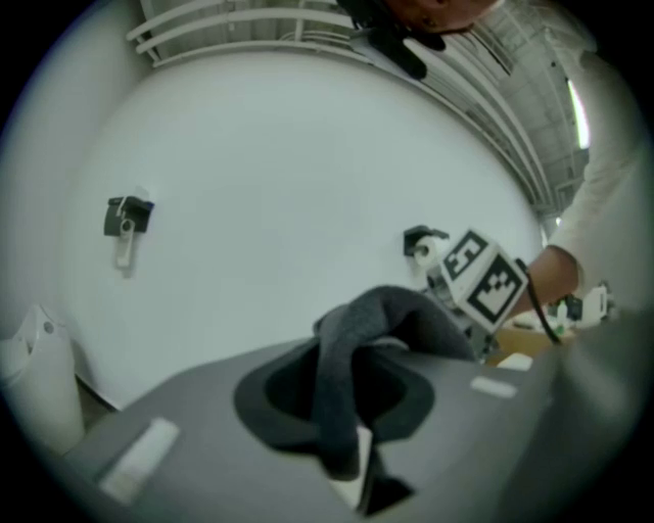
How far apart are the point at column 295, row 134 and the point at column 224, row 223 in real space, point to point?
A) 0.431 meters B) 0.615 meters C) 0.212 meters D) 0.302 meters
Answer: A) 0.431 meters
What depth does the camera see the point at column 221, row 145 at?
A) 0.421 meters B) 0.913 meters C) 0.194 meters D) 1.982 meters
Answer: A) 0.421 meters
Depth to the point at column 295, row 134, please.
A) 0.821 meters B) 0.292 meters C) 1.377 meters D) 0.490 meters
Answer: D) 0.490 meters
Estimate the depth separation of the point at column 365, row 247 relative to the point at column 264, row 260.
A) 0.046 meters B) 0.027 meters C) 0.130 meters D) 0.077 meters
Answer: D) 0.077 meters
Is the point at column 224, row 223 or the point at column 368, row 200 the nearer one?
A) the point at column 368, row 200 B) the point at column 224, row 223
Answer: B) the point at column 224, row 223
Tell me how far into the scene the point at column 349, row 254 sits, measured from the camera.
A) 0.272 meters B) 0.495 meters
Answer: B) 0.495 meters
